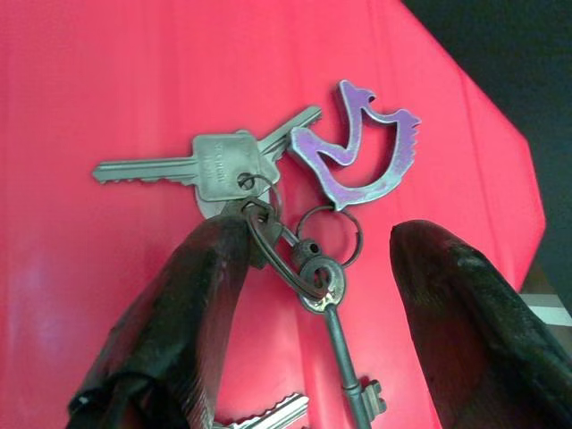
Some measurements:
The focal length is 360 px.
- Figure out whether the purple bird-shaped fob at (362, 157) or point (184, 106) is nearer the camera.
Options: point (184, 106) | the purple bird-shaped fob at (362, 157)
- point (184, 106)
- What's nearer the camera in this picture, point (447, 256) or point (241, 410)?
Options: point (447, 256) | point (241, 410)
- point (447, 256)
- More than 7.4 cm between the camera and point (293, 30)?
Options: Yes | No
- Yes
